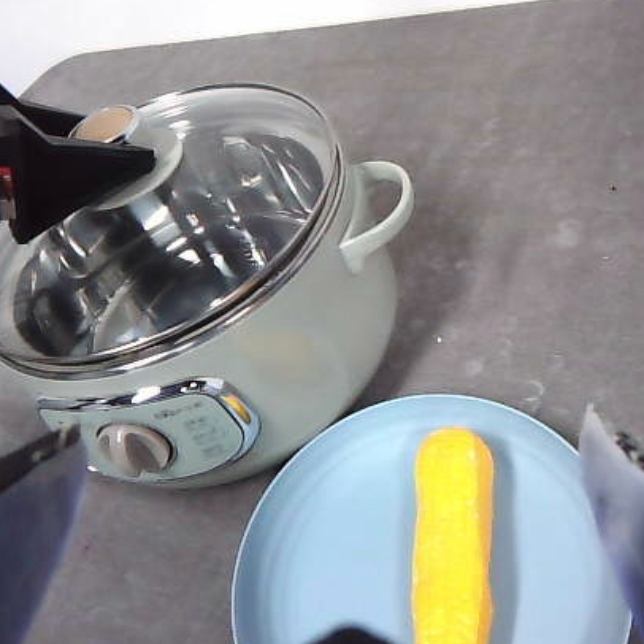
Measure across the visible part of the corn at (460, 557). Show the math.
Actual size ≈ 3.7 cm
Edge pixels: (413, 557), (491, 558)
Apparent size = √((491 − 413)² + (558 − 557)²) = 78 px
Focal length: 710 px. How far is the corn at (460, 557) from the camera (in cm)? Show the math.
Depth = focal length × actual size / apparent size = 710 × 3.7 / 78 = 33.7 cm
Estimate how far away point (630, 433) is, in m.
0.395
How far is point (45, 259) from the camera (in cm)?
47.3
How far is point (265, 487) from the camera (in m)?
0.443
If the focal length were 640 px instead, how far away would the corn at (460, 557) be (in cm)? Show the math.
Depth = focal length × actual size / apparent size = 640 × 3.7 / 78 = 30.4 cm
